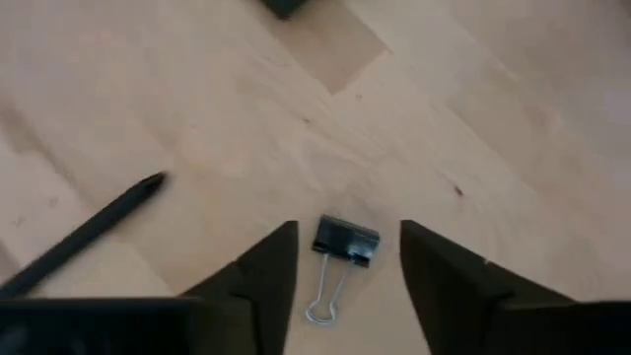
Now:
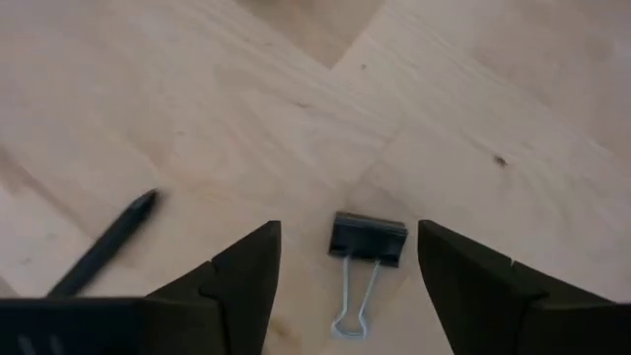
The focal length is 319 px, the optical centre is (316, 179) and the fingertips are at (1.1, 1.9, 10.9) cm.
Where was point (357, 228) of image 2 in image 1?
[339, 230]
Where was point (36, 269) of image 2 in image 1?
[30, 232]
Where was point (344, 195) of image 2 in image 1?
[330, 201]
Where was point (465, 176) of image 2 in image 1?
[431, 199]
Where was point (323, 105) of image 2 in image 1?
[323, 123]
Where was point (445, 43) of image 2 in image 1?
[428, 92]
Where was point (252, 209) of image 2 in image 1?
[249, 202]
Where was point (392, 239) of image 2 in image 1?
[366, 243]
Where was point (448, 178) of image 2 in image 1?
[416, 199]
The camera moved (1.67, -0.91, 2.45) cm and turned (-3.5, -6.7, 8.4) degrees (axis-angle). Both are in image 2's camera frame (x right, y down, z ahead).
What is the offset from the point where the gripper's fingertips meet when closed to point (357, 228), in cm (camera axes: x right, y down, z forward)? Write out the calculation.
Match in image 1: (339, 230)
Lens distortion: small
Corrected for the turn = (339, 230) rotated by (3.5, 6.7, -8.4) degrees = (382, 204)
Shift in x = 382 - 357 = 25 px
Pixels from centre = 382 - 316 = 66 px
Depth = (focal length · move right - pixels from centre · move ahead) / shift = (319 · 1.67 - 66 · 2.45) / 25 = (532.73 - 161.7) / 25 = 371.03 / 25 = 14.8 cm
Right of the camera = (x - centre x) · depth / focal length = (357 - 316) · 14.8 / 319 = 1.9 cm
Down from the camera = (y - centre y) · depth / focal length = (228 - 179) · 14.8 / 319 = 2.3 cm
From the fingertips = (right, down, depth) - fingertips = (1.9, 2.3, 14.8) - (1.1, 1.9, 10.9) = (0.8, 0.4, 3.9) cm
If I closed now, would that point be between the fingertips? no
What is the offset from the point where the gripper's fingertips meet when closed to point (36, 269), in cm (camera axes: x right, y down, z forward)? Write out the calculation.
Match in image 1: (30, 232)
Lens distortion: small
Corrected for the turn = (30, 232) rotated by (3.5, 6.7, -8.4) degrees = (102, 243)
Shift in x = 102 - 36 = 66 px
Pixels from centre = 102 - 316 = -214 px
Depth = (focal length · move right - pixels from centre · move ahead) / shift = (319 · 1.67 - (-214) · 2.45) / 66 = (532.73 - (-524.3)) / 66 = 1057.03 / 66 = 16.0 cm
Right of the camera ≈ -14.2 cm
Down from the camera ≈ 4.6 cm
From the fingertips = (right, down, depth) - fingertips = (-14.2, 4.6, 16.0) - (1.1, 1.9, 10.9) = (-15.3, 2.7, 5.1) cm
If I closed now, would that point be between the fingertips? no
